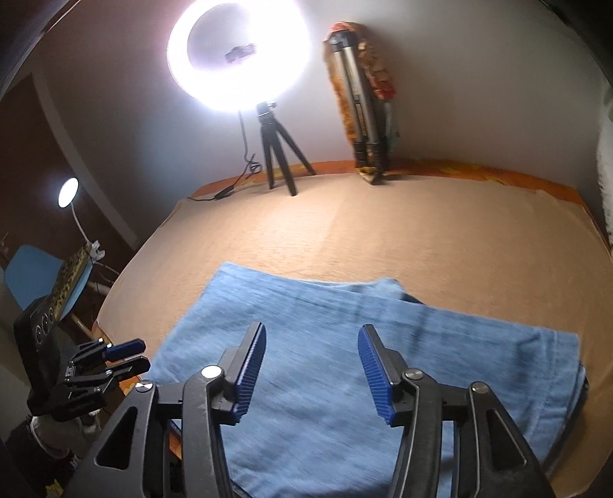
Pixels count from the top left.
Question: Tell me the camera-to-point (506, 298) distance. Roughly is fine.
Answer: 21 centimeters

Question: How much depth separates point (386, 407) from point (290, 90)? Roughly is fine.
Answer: 35 centimeters

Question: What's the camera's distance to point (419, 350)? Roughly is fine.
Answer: 18 centimeters

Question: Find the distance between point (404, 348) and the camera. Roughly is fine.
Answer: 18 centimeters

